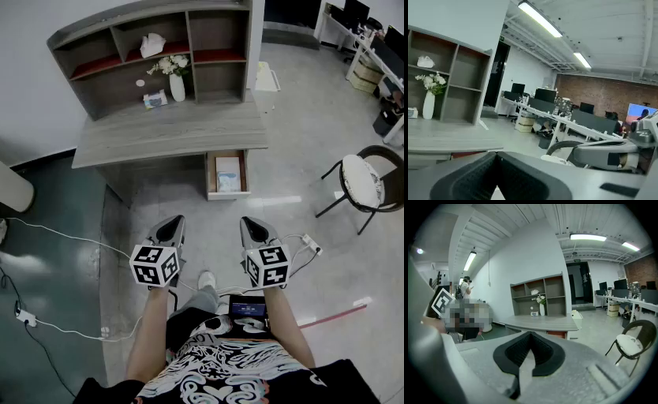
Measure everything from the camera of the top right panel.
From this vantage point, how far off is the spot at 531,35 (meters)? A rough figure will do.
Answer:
Close to 3.16 meters.
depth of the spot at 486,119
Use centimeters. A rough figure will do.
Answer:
Close to 335 centimeters.
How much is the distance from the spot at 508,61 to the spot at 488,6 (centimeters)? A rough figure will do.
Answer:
I'd say 332 centimeters.
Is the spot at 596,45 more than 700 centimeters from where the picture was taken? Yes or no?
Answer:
no
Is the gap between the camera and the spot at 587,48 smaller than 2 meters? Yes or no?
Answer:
no
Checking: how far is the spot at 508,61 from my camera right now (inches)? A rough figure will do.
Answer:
158 inches, roughly.
